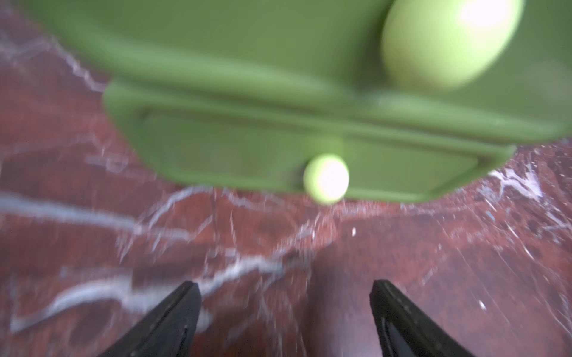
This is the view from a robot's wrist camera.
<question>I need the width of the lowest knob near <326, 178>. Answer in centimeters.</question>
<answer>about 2.3 cm</answer>
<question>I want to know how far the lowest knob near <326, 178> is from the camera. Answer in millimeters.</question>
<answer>about 93 mm</answer>
